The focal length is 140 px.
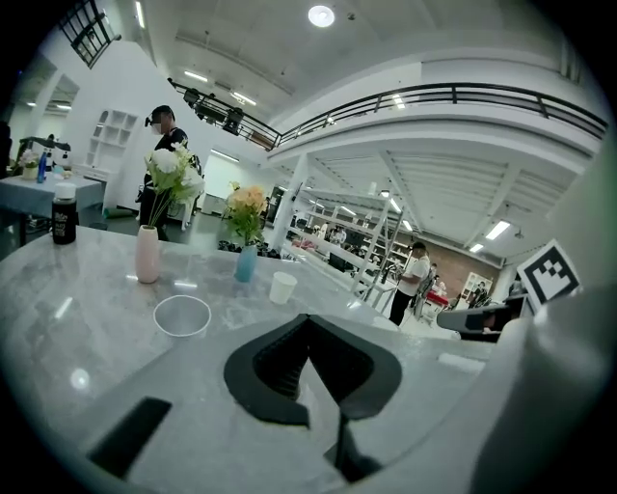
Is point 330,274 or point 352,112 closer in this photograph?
point 330,274

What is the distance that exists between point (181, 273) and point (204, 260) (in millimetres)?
122

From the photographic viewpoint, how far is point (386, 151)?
205.3 centimetres

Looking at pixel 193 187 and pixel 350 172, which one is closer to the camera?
pixel 193 187

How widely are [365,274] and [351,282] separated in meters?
0.50

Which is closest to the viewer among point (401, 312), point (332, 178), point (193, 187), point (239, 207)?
point (193, 187)

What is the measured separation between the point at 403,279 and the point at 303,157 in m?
3.00

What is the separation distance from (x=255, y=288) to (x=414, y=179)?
3.45 m

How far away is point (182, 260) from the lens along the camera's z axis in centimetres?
38.1

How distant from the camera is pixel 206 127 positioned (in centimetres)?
229.9

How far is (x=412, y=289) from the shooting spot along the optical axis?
6.151 feet

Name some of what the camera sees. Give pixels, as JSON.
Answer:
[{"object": "clear cup", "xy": [183, 316]}]

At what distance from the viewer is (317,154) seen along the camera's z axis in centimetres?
276.5

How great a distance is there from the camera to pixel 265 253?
8.566ft

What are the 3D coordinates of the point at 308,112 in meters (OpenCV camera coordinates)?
(-0.032, -4.632, 4.127)

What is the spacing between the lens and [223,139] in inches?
136.26

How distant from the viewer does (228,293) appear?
34.7cm

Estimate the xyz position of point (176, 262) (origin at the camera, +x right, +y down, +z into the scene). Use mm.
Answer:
(-402, 60, 353)
